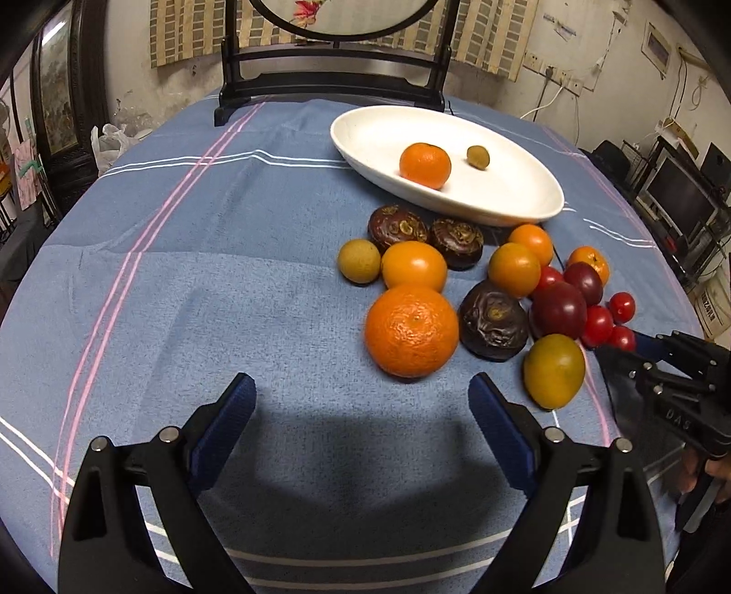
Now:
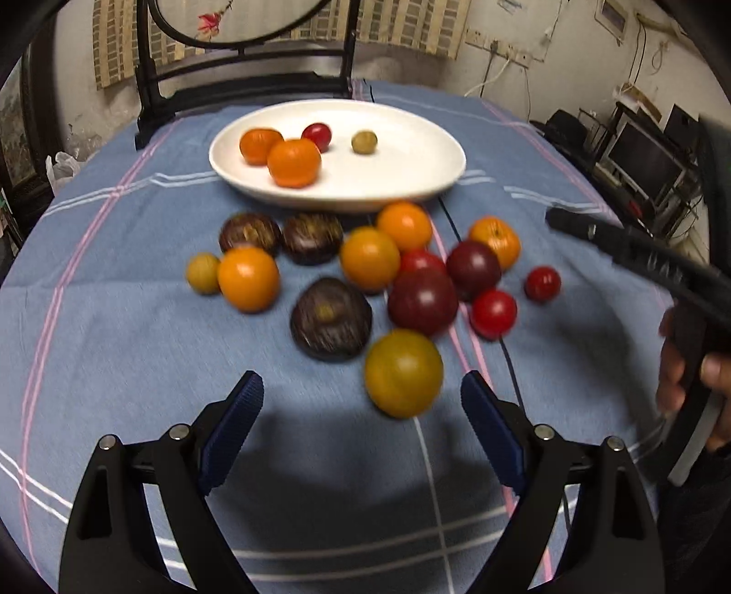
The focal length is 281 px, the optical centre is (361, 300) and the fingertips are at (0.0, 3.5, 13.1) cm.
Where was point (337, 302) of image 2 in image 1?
[505, 305]
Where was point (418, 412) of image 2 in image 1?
[562, 405]
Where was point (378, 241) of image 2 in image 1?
[529, 255]
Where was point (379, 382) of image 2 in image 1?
[548, 375]
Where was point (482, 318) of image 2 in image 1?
[591, 330]
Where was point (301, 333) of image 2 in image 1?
[478, 331]
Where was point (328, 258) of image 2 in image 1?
[473, 264]
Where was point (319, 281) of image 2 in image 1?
[481, 284]
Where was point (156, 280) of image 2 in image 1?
[285, 260]
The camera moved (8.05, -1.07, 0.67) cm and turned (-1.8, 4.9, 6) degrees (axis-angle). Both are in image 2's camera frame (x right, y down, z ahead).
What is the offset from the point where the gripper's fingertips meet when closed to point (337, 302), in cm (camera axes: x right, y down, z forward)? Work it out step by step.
In image 1: (505, 305)
Lens distortion: too large to triangulate
Estimated depth: about 14.4 cm
Right of the camera = (x - centre x) * depth / focal length = (337 - 361) * 14.4 / 281 = -1.2 cm
Down from the camera = (y - centre y) * depth / focal length = (302 - 300) * 14.4 / 281 = 0.1 cm
From the fingertips = (right, down, depth) - fingertips = (-1.2, 0.1, 14.4) - (0.0, 3.5, 13.1) = (-1.2, -3.4, 1.3) cm
Between the fingers? no
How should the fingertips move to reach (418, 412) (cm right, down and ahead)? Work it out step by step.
In image 1: (562, 405)
Lens distortion: too large to triangulate
Estimated depth: about 12.0 cm
Right of the camera: about 2.6 cm
Down from the camera: about 5.1 cm
From the fingertips = (right, down, depth) - fingertips = (2.6, 5.1, 12.0) - (0.0, 3.5, 13.1) = (2.6, 1.6, -1.1) cm
Between the fingers? maybe
